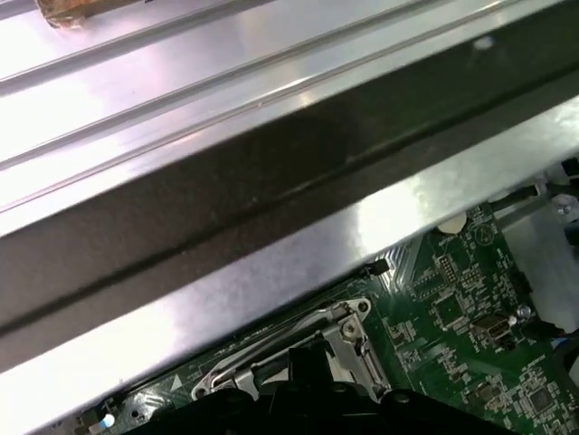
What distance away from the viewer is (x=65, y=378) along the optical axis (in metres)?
0.035

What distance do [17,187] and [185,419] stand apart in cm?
17.0

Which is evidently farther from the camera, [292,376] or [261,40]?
[261,40]

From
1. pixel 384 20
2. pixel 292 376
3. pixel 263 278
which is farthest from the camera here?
pixel 384 20

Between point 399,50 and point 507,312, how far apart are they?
17.3 centimetres

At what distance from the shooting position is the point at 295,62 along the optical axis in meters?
0.218

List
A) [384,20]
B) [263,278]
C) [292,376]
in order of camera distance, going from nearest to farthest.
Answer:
[263,278]
[292,376]
[384,20]

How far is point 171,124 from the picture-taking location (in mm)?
204

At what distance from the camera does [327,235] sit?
0.130ft

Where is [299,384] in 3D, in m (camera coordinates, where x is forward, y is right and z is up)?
(0.109, 0.004, -0.050)

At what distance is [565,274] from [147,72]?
28.9 centimetres

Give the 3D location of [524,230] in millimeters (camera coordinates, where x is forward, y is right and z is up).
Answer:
(230, 153, -6)

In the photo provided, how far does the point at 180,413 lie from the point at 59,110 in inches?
7.03

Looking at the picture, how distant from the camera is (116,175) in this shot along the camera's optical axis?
0.198m

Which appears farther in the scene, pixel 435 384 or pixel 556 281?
pixel 556 281

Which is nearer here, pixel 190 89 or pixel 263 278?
pixel 263 278

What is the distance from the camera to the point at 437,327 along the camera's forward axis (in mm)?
201

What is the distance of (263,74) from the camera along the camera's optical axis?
215 millimetres

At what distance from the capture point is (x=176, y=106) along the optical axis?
0.205 m

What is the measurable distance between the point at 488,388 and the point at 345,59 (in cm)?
21.3

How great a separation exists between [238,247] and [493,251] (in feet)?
0.699

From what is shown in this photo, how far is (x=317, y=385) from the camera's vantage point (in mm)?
111

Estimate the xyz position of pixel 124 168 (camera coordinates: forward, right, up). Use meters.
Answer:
(0.199, -0.091, 0.029)
